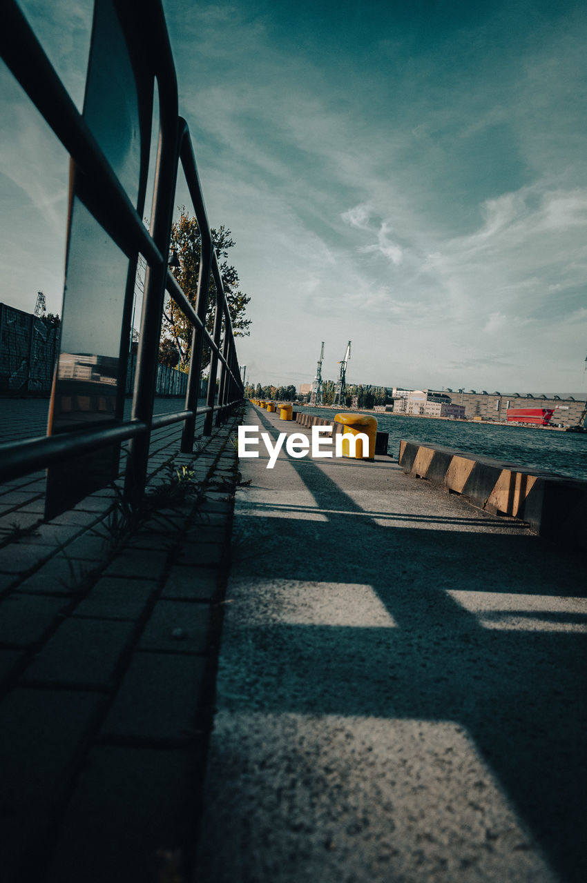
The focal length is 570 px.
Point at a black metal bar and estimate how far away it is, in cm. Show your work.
Pixel: (153, 306)
Endpoints: (135, 497), (174, 94)
Span in the image = sqrt((174 - 135)^2 + (497 - 94)^2) = 405 px
True span: about 112.2 cm
Distance from the camera = focal length * true span / span in the image = 570 * 112.2 / 405 = 157.9 cm
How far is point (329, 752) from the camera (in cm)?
97.1
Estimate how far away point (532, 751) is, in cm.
99.5
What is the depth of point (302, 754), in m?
0.96
